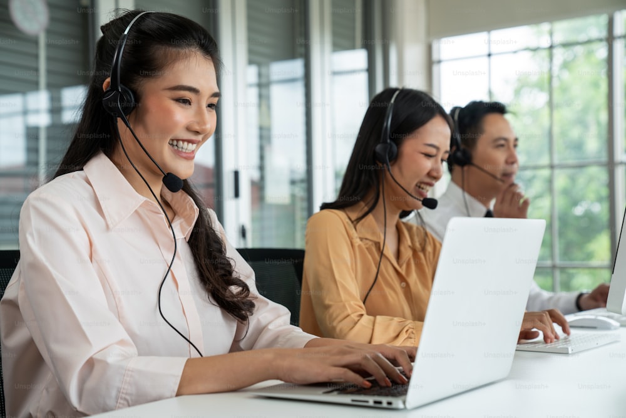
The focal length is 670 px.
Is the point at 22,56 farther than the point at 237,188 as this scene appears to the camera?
No

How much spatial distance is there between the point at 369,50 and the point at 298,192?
121cm

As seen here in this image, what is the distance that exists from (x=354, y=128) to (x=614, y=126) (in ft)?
5.36

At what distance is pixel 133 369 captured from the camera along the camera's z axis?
101 cm

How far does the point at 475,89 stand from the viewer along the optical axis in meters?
4.83

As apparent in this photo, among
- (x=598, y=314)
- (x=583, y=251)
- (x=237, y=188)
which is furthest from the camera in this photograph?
(x=583, y=251)

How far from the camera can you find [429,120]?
6.79ft

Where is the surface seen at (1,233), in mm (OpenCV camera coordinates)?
(-1083, 85, 2342)

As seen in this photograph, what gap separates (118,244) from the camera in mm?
1256

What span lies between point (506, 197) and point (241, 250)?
121 centimetres

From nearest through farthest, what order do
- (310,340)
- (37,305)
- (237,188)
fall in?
(37,305) → (310,340) → (237,188)

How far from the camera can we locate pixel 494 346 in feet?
3.40

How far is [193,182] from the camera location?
1.64 metres

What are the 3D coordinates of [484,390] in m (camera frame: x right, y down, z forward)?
(0.26, 0.27, 1.01)

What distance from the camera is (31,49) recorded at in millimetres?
2475

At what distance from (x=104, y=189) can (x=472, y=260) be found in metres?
0.72

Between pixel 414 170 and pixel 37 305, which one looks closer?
pixel 37 305

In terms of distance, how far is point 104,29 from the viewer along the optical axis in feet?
4.78

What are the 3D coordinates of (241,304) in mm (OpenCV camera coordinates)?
(-148, 199, 1405)

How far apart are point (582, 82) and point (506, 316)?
6.49 metres

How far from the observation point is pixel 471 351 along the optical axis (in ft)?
3.18

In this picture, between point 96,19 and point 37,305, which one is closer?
point 37,305

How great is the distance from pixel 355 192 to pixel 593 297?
944mm
